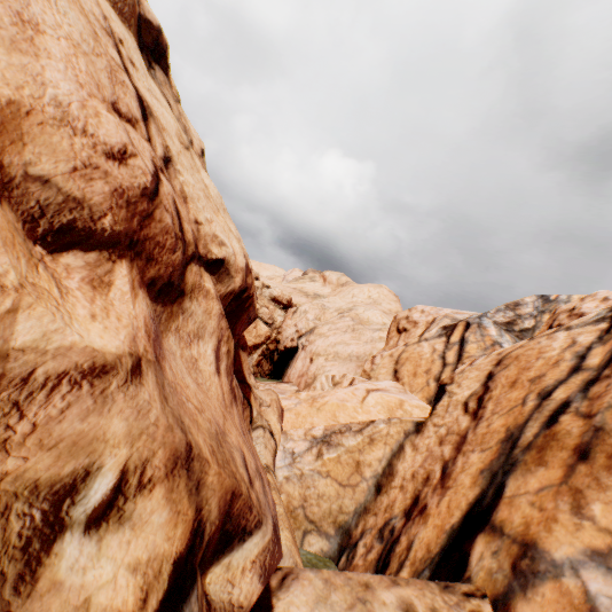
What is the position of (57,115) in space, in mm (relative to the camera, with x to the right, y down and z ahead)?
(-2227, -1727, 3266)

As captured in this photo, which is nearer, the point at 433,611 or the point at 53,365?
the point at 53,365

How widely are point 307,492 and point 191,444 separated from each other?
1271 centimetres

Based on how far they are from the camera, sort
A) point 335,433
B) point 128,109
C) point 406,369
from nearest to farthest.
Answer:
point 128,109 → point 335,433 → point 406,369

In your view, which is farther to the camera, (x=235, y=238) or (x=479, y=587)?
(x=235, y=238)

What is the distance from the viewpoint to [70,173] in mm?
3334

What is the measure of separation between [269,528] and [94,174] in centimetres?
498

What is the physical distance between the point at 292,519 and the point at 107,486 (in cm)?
1352

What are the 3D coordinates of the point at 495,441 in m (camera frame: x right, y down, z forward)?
(5.12, 3.62, 9.96)

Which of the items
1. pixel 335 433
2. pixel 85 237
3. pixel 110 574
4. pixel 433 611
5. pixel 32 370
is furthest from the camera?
pixel 335 433

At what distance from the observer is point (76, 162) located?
3.37 meters

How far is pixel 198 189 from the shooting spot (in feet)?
24.3

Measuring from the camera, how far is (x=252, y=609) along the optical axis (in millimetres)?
6717

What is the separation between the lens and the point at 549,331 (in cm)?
1324

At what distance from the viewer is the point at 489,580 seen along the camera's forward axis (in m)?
6.62

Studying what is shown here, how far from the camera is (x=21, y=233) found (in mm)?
2893

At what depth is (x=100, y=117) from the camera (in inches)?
148

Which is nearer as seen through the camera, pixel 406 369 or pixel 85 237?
pixel 85 237

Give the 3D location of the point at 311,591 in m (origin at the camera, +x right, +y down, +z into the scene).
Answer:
(0.11, 5.06, 6.88)

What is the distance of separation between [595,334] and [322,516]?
37.1 ft

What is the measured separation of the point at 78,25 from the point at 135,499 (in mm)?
5180

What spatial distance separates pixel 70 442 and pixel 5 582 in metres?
0.80

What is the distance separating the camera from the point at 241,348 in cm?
2078
